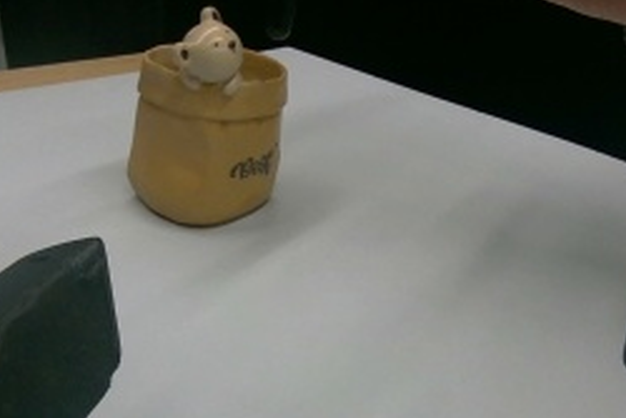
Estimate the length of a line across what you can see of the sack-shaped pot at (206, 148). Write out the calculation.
Physical size ≈ 7.7 cm
Opposite edges: (135, 127), (279, 145)
Size in the image = √((279 − 135)² + (145 − 127)²) = 145 px
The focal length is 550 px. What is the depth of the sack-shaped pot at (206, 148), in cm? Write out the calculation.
Distance from the camera = focal length × physical size ÷ size in the image = 550 × 7.7 ÷ 145 = 29.2 cm
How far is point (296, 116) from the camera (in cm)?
47.7
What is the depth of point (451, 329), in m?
0.267
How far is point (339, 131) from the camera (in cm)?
46.6
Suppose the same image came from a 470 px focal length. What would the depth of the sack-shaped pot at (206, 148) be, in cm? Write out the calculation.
Distance from the camera = focal length × physical size ÷ size in the image = 470 × 7.7 ÷ 145 = 25.0 cm
